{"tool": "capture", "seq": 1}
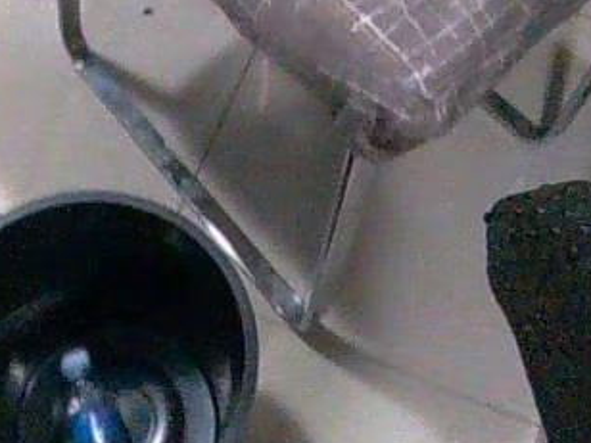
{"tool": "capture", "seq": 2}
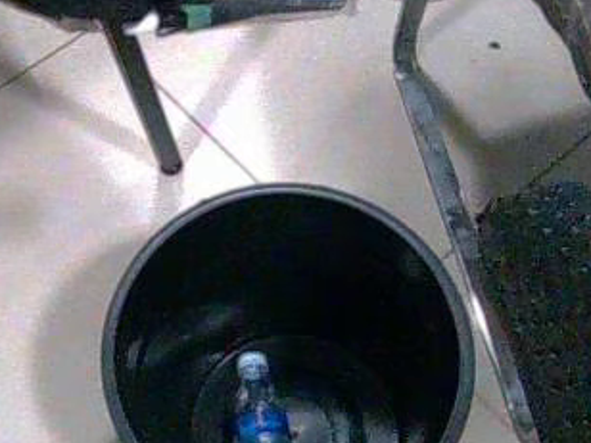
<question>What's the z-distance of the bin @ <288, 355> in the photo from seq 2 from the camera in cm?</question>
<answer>~73.7 cm</answer>
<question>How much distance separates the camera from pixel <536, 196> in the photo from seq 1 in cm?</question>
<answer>~10.0 cm</answer>
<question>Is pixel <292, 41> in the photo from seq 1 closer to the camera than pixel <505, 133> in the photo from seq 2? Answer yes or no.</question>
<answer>Yes</answer>
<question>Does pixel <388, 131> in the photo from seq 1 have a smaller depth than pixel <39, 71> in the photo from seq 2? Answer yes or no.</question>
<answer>Yes</answer>
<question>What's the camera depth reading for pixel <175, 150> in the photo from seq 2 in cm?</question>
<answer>~83.8 cm</answer>
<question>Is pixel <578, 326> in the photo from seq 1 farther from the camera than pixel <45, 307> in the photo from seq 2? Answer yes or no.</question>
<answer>No</answer>
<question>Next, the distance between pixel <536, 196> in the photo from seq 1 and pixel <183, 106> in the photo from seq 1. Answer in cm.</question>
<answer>~80.3 cm</answer>
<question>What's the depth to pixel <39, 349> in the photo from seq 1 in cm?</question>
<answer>~69.8 cm</answer>
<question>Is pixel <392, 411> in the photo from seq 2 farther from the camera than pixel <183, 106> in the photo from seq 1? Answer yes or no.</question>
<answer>No</answer>
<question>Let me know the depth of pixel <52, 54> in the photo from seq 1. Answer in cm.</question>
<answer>~88.4 cm</answer>
